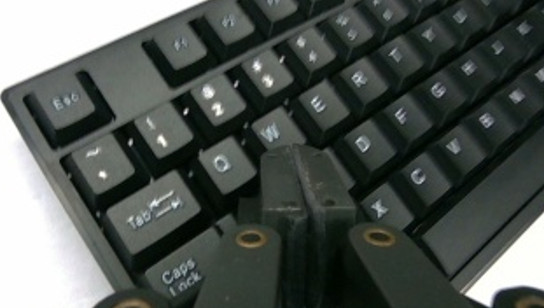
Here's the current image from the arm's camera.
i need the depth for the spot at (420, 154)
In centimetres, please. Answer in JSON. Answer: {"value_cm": 12.7}
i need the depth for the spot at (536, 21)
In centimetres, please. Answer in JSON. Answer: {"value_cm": 16.0}
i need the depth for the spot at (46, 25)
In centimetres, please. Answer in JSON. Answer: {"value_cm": 13.6}
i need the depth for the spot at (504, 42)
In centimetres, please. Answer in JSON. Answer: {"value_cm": 15.2}
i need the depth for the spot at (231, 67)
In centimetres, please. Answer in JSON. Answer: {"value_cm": 12.5}
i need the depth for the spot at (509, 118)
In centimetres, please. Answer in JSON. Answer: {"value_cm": 14.0}
